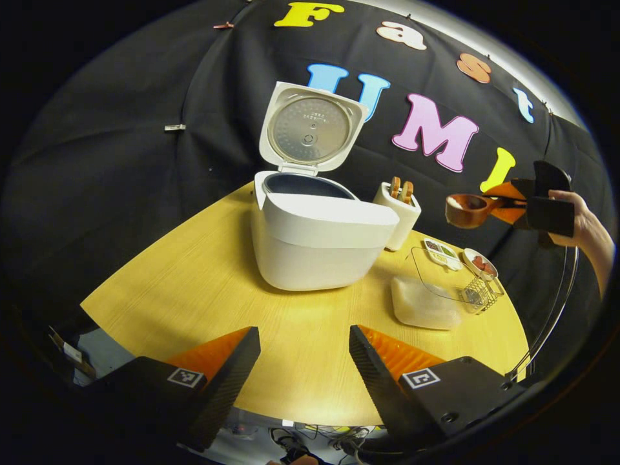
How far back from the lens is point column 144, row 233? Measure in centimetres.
68.9 centimetres

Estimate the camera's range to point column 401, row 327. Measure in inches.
13.2 inches

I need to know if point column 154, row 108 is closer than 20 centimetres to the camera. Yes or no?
no

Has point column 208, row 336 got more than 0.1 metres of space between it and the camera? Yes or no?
yes

